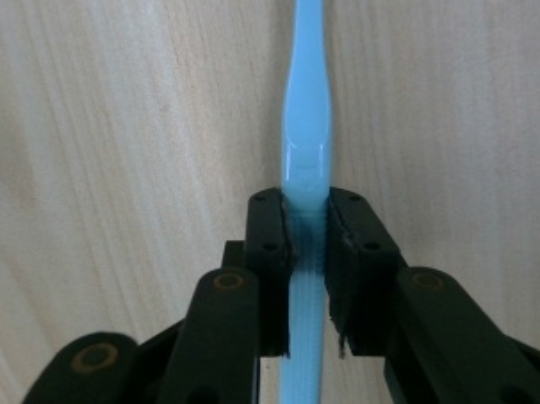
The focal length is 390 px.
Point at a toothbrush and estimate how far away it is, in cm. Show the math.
Position in the image: (305, 113)
Edges: (281, 192), (328, 192)
Span in the image = 328 − 281 = 47 px
True span ≈ 1.1 cm
Depth = focal length × true span ÷ span in the image = 390 × 1.1 ÷ 47 = 9.1 cm
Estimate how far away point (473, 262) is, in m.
0.115
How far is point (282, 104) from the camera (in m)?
0.099
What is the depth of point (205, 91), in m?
0.105
